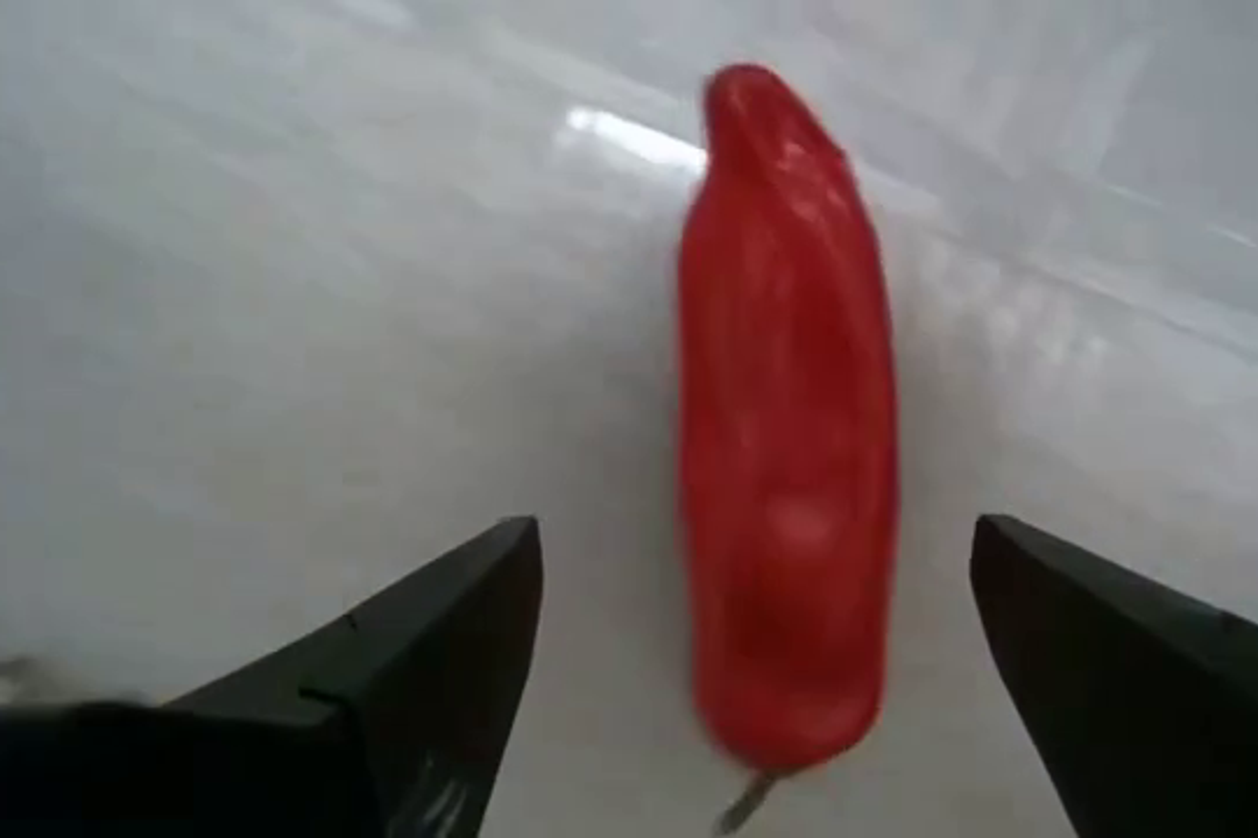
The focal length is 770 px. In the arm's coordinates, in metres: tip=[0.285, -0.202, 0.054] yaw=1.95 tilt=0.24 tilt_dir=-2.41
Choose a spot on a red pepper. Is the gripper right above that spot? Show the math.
Red pepper: at (788, 492)
Where the gripper would land: (761, 527)
Gap right in the image ~ 0.004 m
Gap up in the image ~ 0.006 m
Image right, in the arm's axes = (cos(yaw), sin(yaw)) = (cos(1.95), sin(1.95)) = (-0.370, 0.929)
Image up, in the arm's axes = (-sin(yaw), cos(yaw)) = (-0.929, -0.370)
Move = gap right * image right + gap up * image up = 0.004 * (-0.370, 0.929) + 0.006 * (-0.929, -0.370) = (-0.007, 0.001) m
New position = tip + move = (0.285, -0.202) + (-0.007, 0.001) = (0.278, -0.201) m
Length of the move = sqrt((-0.007)**2 + 0.001**2) = 0.007 m
Lined up (within 0.02 m)? 0.007 < 0.02, so yes
